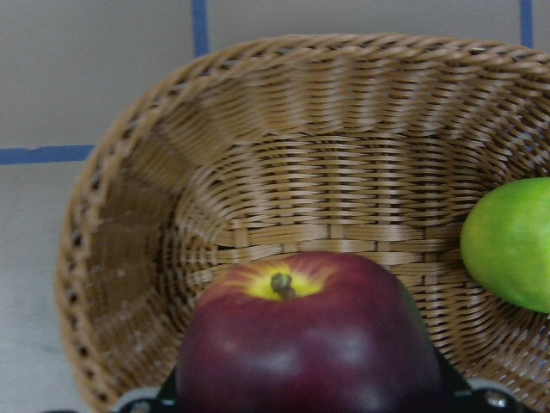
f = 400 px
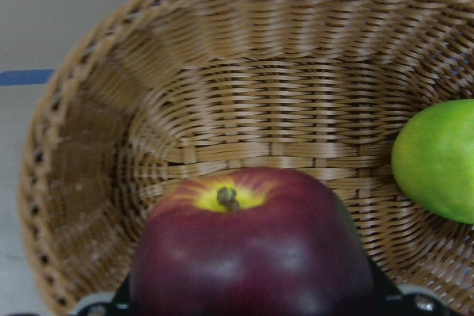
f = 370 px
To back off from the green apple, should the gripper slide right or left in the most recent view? left
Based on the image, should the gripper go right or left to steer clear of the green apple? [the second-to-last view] left
